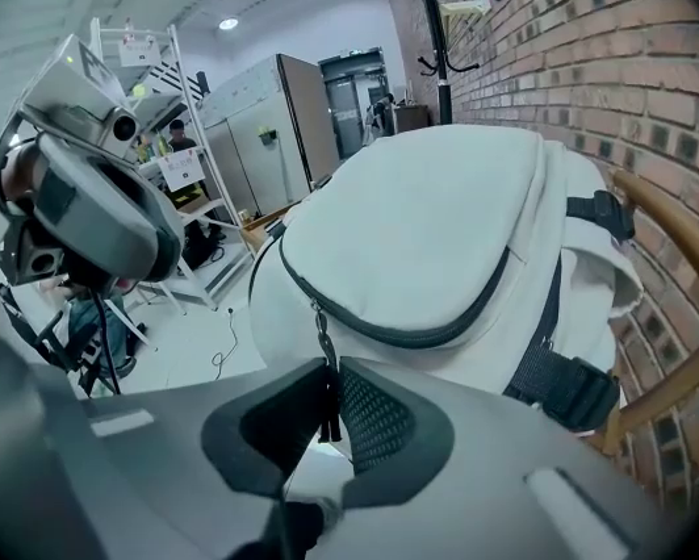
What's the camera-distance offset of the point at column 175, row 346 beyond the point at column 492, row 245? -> 89.7 centimetres.
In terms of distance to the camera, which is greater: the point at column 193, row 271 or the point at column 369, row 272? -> The point at column 193, row 271.
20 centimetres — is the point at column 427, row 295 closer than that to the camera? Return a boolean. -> True
